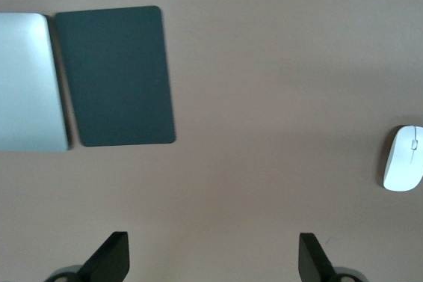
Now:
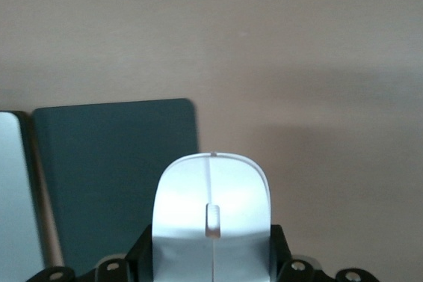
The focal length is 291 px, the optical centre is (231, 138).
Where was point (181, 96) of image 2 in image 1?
[153, 4]
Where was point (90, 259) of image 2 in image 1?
[95, 122]
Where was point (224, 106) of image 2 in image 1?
[180, 11]
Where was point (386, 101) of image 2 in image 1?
[285, 8]
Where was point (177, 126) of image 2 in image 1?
[150, 26]
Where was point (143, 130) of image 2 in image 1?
[128, 28]
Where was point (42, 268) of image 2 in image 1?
[64, 126]
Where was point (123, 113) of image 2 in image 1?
[115, 16]
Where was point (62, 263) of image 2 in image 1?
[76, 125]
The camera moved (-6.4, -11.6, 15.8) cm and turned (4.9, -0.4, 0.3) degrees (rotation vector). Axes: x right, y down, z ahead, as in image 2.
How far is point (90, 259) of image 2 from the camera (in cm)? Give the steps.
In image 1: (95, 122)
Lens distortion: small
With the camera's turn undone = (95, 122) rotated by (-4.9, 0.4, -0.3) degrees = (98, 148)
Shift in y = 148 - 259 = -111 px
Pixels from centre = 148 - 138 = 10 px
Depth = (focal length × move down - pixels from centre × move ahead) / shift = (291 × (-11.6) - 10 × 15.8) / (-111) = (-3375.6 - 158) / (-111) = -3533.6 / (-111) = 31.8 cm
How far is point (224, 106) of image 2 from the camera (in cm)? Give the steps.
In image 1: (180, 11)
Lens distortion: small
With the camera's turn undone = (180, 11) rotated by (-4.9, 0.4, -0.3) degrees = (183, 40)
Shift in y = 40 - 106 = -66 px
Pixels from centre = 40 - 138 = -98 px
Depth = (focal length × move down - pixels from centre × move ahead) / shift = (291 × (-11.6) - (-98) × 15.8) / (-66) = (-3375.6 - (-1548.4)) / (-66) = -1827.2 / (-66) = 27.7 cm
